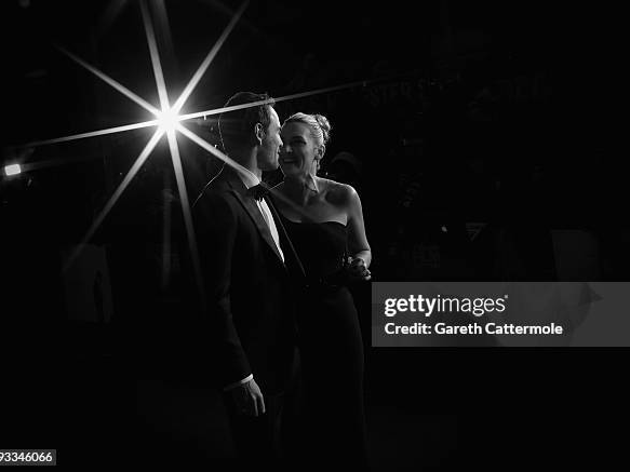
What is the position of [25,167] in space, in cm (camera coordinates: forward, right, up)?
(525, -288, 68)

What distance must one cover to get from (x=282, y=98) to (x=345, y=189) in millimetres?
2806

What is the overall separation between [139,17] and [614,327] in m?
5.58

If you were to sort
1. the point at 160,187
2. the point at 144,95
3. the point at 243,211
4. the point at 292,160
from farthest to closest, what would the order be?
the point at 144,95 → the point at 160,187 → the point at 292,160 → the point at 243,211

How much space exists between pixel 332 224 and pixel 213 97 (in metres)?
3.55

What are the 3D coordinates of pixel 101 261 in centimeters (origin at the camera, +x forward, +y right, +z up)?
(471, -191, -23)

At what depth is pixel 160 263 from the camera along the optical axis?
456 cm

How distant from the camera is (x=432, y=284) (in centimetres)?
347

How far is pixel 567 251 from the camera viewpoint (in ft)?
12.2

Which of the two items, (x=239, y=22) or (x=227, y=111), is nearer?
(x=227, y=111)

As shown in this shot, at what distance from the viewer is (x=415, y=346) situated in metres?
3.53

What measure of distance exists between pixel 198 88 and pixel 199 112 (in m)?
0.74

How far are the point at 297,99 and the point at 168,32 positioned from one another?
1671 millimetres

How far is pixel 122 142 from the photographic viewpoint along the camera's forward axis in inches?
218

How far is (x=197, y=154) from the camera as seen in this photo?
16.2ft

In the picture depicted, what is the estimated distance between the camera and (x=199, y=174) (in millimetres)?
4780

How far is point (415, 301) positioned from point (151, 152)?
10.2 ft

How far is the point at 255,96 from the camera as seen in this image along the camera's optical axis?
5.65ft

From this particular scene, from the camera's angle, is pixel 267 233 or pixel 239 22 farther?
pixel 239 22

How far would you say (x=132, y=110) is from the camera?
589 centimetres

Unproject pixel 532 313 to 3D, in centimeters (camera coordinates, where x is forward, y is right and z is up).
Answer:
(346, 142, -51)

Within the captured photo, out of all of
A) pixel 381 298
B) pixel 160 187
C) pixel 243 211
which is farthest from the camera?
pixel 160 187

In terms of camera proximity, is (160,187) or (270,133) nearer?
(270,133)
